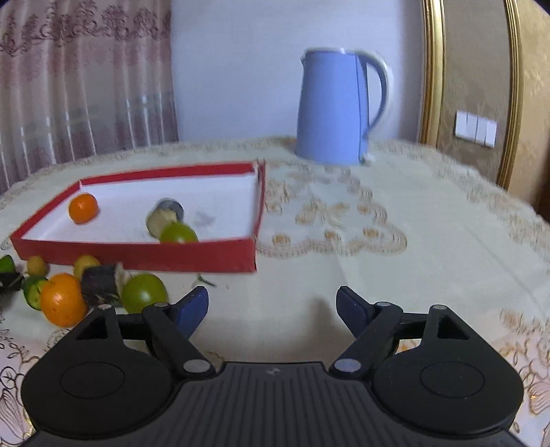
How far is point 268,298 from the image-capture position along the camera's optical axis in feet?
0.602

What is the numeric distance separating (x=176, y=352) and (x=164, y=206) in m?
0.204

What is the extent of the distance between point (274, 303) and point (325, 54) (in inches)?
16.73

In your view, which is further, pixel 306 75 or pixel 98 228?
pixel 306 75

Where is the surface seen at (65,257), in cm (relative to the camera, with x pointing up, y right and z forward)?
(-2.8, -20.8, 19.4)

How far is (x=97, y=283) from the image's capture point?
150 mm

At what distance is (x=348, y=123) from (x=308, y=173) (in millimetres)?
128

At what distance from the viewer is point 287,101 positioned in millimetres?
1029

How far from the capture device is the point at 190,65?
3.528ft

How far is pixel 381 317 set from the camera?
0.263 ft

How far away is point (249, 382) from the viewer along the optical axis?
0.168ft

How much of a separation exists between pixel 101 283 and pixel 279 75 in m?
1.092

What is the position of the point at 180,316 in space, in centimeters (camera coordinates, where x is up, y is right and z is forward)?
(-3.5, -3.8, 9.5)

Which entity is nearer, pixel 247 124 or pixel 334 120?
pixel 334 120

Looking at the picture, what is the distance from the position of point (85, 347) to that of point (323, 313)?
149 millimetres

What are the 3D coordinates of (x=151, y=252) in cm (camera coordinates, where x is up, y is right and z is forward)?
(-1.9, -9.7, 19.0)

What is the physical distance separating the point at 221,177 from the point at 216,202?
0.051 m

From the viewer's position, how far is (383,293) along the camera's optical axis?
183 mm

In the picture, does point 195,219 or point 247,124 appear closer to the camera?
point 195,219

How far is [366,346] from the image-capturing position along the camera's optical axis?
2.50 inches

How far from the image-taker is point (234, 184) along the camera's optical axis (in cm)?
35.1

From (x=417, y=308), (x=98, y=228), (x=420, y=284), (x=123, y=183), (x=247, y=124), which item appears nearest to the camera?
(x=417, y=308)

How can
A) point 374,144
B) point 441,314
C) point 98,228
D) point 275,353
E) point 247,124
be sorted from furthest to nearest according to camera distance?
point 247,124 > point 374,144 > point 98,228 > point 275,353 > point 441,314
